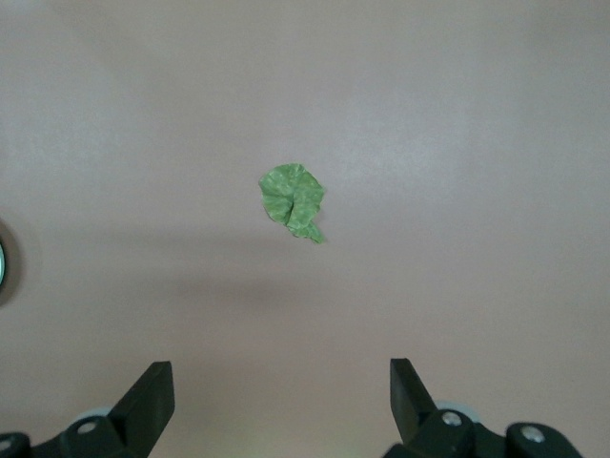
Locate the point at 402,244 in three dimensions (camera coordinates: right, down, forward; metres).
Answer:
(0.163, 0.024, 0.632)

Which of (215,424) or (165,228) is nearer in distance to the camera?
(165,228)

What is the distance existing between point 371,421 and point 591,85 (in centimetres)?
68.2

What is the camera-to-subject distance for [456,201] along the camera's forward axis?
0.62 m

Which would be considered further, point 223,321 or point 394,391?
point 223,321

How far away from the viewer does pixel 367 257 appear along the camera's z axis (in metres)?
0.64

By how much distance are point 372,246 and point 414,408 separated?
1.728ft

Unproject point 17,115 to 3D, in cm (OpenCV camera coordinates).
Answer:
(-49.7, -19.6, 62.7)

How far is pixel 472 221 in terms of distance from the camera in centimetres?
62.3

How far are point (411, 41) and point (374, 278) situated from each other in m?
0.39

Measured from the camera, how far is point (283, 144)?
61.8 centimetres

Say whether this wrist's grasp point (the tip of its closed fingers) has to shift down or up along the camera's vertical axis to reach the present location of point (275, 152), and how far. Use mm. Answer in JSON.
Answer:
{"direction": "up", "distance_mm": 191}

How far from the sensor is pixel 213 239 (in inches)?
25.33

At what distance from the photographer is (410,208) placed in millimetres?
624

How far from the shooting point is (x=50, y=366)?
27.01 inches

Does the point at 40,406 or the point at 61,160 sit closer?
the point at 61,160

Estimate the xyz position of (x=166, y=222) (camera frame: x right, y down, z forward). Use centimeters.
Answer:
(-24.6, -1.3, 64.2)

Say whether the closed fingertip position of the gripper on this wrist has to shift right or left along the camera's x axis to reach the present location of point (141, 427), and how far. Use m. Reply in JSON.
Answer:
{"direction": "left", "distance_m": 0.044}

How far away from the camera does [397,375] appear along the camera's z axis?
13.7 centimetres

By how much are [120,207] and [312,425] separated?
525 millimetres

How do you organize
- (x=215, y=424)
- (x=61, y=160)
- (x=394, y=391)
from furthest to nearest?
(x=215, y=424), (x=61, y=160), (x=394, y=391)

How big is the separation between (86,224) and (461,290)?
66.9 centimetres

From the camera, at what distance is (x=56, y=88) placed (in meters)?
0.62

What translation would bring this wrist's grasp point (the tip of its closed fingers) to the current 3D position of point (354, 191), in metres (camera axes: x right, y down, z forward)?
(0.089, -0.126, 0.460)

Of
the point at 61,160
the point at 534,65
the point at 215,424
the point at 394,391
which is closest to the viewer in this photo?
the point at 394,391

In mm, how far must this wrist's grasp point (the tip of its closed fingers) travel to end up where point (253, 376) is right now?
557

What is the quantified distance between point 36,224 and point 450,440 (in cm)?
76.3
